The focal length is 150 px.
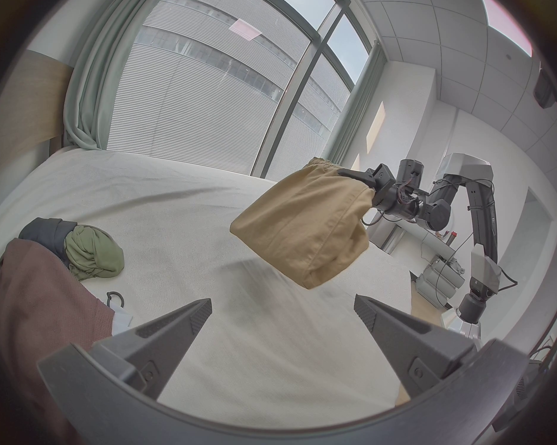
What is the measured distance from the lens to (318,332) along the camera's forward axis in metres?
0.27

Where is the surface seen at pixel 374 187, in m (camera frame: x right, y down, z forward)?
(0.182, -0.066, 0.258)

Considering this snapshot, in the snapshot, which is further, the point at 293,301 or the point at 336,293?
the point at 336,293

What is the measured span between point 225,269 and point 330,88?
2.07m

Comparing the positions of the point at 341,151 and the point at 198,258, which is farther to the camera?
the point at 341,151

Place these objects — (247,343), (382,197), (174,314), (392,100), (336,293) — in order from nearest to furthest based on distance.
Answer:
(174,314) < (247,343) < (382,197) < (336,293) < (392,100)

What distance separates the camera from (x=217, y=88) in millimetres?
883

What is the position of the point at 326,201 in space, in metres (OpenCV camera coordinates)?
(0.066, -0.029, 0.207)

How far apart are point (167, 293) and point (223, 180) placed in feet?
2.65

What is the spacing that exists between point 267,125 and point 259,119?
0.343ft

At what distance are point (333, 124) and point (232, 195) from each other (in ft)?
5.74

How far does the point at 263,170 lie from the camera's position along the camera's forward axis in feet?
4.82

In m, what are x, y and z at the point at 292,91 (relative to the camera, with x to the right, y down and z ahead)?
(0.130, -1.223, 1.161)

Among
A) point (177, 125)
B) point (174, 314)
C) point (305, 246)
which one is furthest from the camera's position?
point (177, 125)

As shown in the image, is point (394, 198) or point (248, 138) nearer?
point (394, 198)

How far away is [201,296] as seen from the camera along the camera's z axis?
0.24 meters

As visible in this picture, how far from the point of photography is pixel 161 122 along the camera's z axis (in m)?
0.79

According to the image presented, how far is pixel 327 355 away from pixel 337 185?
0.31 m

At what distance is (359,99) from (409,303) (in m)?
2.24

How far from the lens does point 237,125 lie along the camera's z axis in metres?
1.17

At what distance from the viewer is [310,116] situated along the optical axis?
1.43 metres

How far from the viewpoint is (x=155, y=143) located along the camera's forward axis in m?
0.83

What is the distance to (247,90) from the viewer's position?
1.03 metres
